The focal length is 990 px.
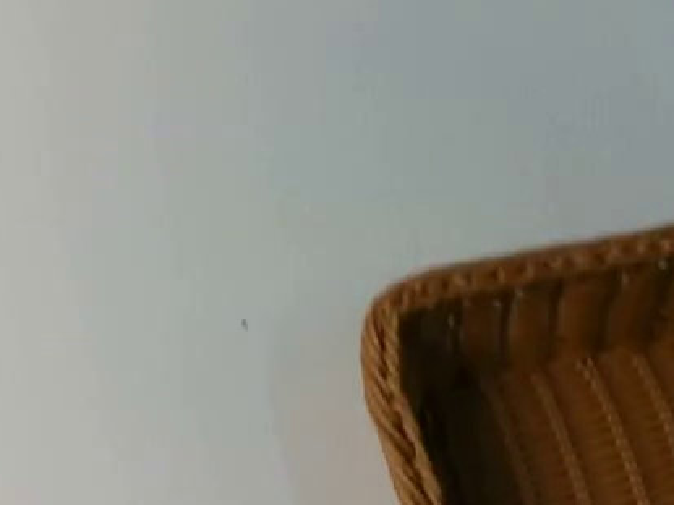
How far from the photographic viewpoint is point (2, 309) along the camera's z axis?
0.44 metres

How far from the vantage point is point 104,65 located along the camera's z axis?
50.8cm

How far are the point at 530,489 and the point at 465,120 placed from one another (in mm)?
196

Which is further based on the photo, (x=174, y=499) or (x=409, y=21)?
(x=409, y=21)

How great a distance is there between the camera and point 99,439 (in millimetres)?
418

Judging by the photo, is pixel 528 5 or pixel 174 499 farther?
pixel 528 5

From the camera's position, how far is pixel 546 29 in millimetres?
548

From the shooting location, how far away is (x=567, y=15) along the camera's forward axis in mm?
554

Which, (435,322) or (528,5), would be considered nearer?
(435,322)

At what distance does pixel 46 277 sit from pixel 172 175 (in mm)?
79

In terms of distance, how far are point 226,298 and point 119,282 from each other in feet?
0.16

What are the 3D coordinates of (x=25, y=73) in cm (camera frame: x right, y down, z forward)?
(-15.6, -8.9, 50.1)

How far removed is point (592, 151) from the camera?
515 millimetres

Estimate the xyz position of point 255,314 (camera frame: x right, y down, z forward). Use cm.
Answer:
(-3.8, 2.9, 45.3)

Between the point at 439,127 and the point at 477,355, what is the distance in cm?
13.7

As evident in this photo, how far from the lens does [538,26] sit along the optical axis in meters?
0.55

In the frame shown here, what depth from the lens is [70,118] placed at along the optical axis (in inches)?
19.37
